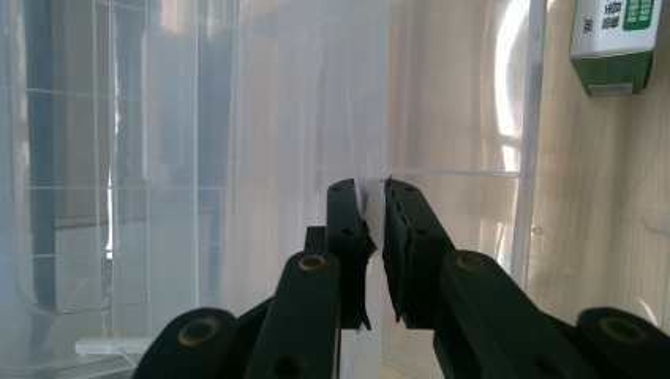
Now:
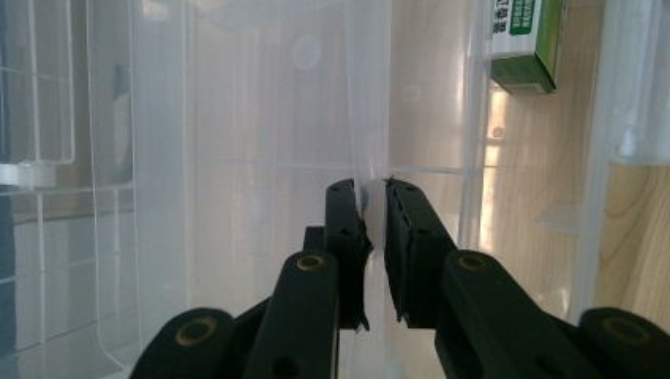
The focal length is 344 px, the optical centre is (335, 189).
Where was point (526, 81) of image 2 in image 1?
[619, 81]
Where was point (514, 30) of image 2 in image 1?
[628, 25]
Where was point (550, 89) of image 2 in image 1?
[639, 89]
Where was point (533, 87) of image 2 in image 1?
[622, 87]
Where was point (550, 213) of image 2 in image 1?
[638, 220]
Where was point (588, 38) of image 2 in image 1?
out of view
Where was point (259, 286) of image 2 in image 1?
hidden
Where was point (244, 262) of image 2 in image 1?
hidden
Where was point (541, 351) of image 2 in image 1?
on the gripper
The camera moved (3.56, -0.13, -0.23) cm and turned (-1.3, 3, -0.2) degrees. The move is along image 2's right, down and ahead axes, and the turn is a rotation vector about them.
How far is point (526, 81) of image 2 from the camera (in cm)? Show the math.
Same point in image 1: (619, 81)
Lens distortion: small
Corrected for the turn = (619, 81) rotated by (1.3, -3, 0.2) degrees = (592, 78)
Parallax in x = 592 - 526 = 66 px
Pixels from centre = 592 - 335 = 257 px
Depth = (focal length · move right - pixels from centre · move ahead) / parallax = (344 · 3.56 - 257 · (-0.23)) / 66 = (1224.64 - (-59.11)) / 66 = 1283.75 / 66 = 19.5 cm
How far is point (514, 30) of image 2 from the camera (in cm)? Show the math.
Same point in image 1: (628, 25)
Lens distortion: small
Corrected for the turn = (628, 25) rotated by (1.3, -3, 0.2) degrees = (602, 23)
Parallax in x = 602 - 514 = 88 px
Pixels from centre = 602 - 335 = 267 px
Depth = (focal length · move right - pixels from centre · move ahead) / parallax = (344 · 3.56 - 267 · (-0.23)) / 88 = (1224.64 - (-61.41)) / 88 = 1286.05 / 88 = 14.6 cm
